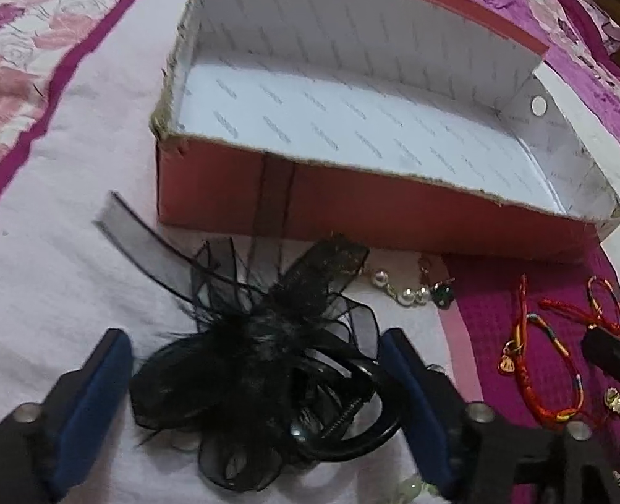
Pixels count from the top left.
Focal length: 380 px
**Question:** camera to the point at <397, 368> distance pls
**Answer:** Approx. 99 mm

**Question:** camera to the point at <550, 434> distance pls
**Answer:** Approx. 69 mm

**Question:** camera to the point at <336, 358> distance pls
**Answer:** Approx. 100 mm

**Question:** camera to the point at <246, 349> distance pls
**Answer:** Approx. 94 mm

